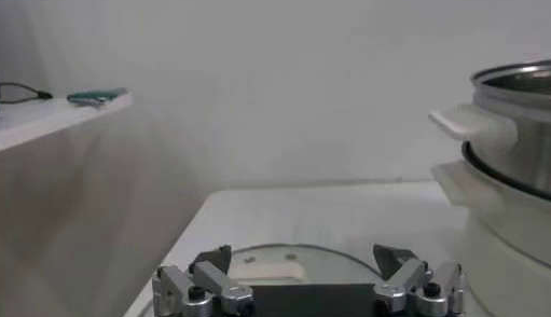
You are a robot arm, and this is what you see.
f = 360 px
1. Where along the depth axis is the surface at (336, 165), counting from the camera? Use centimeters.
Roughly 66.2 centimetres.
2. Report the depth value at the surface at (510, 40). Use centimeters.
Roughly 55.2 centimetres.
3. which one is more distant the surface at (301, 13) or the surface at (68, 145)
The surface at (68, 145).
4. Give the depth of the surface at (453, 93) relative to the camera. Use centimeters.
Roughly 59.1 centimetres.
5. From the surface at (301, 13), how far is the surface at (68, 145)? Use centimeters.
Roughly 53.3 centimetres.
